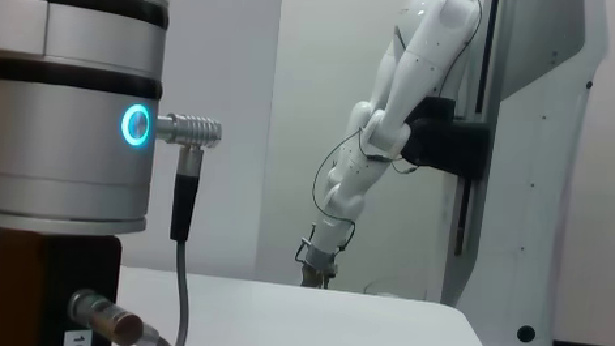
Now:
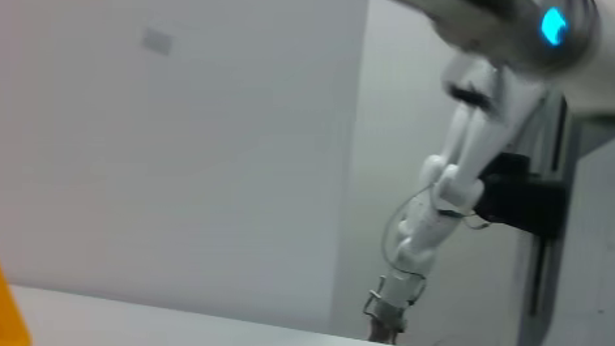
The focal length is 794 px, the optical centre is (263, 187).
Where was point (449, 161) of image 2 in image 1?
[377, 106]
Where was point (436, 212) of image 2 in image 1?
[365, 157]
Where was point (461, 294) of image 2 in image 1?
[390, 237]
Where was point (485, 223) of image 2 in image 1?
[412, 167]
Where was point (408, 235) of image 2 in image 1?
[337, 182]
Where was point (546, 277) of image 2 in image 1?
[471, 217]
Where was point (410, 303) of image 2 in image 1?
[341, 249]
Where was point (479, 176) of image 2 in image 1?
[406, 121]
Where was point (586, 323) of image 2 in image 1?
[509, 260]
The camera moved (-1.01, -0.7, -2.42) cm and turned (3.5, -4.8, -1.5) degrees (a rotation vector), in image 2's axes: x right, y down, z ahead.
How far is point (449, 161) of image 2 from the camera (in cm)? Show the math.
Same point in image 1: (377, 106)
Lens distortion: small
Corrected for the turn = (377, 106) rotated by (-3.5, 4.8, 1.5) degrees = (447, 158)
Parallax in y = 158 − 161 = -3 px, too small to triangulate
Depth by eye ≈ 208.6 cm
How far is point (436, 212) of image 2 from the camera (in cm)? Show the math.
Same point in image 1: (365, 157)
Lens distortion: small
Corrected for the turn = (365, 157) rotated by (-3.5, 4.8, 1.5) degrees = (434, 209)
Parallax in y = 209 − 212 = -3 px, too small to triangulate
Depth by eye ≈ 191.5 cm
